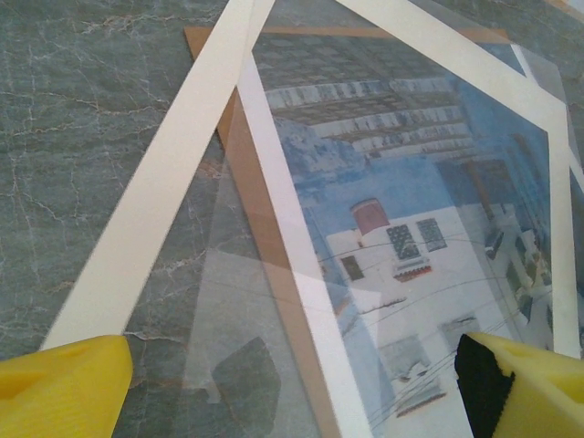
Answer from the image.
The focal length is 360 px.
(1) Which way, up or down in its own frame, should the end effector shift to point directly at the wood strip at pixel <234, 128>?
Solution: up
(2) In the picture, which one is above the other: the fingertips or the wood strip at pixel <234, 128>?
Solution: The wood strip at pixel <234, 128>
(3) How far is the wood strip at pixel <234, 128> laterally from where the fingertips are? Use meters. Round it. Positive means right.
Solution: -0.03
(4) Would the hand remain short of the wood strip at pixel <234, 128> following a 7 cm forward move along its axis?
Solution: Yes
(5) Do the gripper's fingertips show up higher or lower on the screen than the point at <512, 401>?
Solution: Higher
